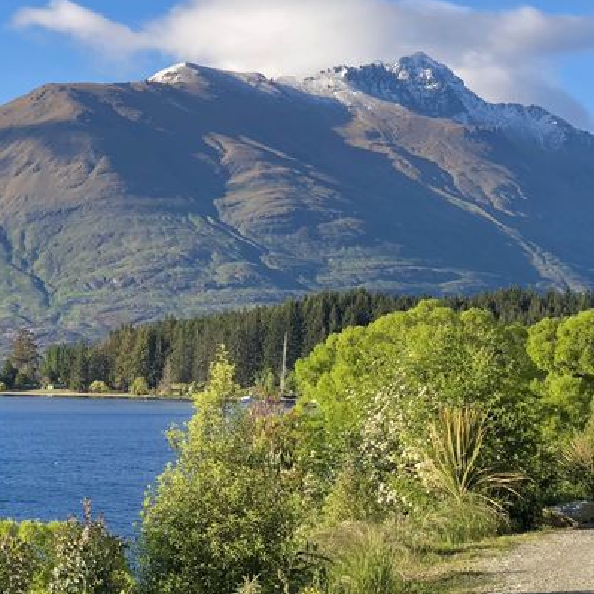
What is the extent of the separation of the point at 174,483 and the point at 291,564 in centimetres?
213

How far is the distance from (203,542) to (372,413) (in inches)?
471

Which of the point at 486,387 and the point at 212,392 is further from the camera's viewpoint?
the point at 486,387

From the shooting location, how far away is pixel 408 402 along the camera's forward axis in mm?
25583

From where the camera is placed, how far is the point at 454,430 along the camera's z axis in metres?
23.0

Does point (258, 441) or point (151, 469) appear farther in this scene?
point (151, 469)

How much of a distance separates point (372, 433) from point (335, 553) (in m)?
8.86

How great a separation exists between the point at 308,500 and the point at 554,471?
615 cm

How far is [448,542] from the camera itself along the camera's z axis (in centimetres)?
2050

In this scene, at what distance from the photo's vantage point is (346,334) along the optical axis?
7201 centimetres

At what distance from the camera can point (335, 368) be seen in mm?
63773

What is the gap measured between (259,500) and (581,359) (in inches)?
1950

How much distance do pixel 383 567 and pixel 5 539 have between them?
17.6 ft

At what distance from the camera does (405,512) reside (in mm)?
23638

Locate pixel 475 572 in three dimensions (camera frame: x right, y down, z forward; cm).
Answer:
(274, 423, 1758)

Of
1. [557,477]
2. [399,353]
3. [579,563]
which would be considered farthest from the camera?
[399,353]

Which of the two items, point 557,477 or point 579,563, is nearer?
point 579,563

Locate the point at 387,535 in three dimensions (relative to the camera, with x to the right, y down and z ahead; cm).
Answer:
(158, 415, 1987)

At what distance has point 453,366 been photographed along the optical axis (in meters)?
26.4

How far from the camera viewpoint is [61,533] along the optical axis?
14.2 metres

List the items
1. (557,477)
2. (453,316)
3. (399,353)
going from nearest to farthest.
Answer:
(557,477) → (399,353) → (453,316)

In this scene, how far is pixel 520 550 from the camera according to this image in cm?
1976

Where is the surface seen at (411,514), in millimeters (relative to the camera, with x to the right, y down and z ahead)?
(2310, 4386, 23009)
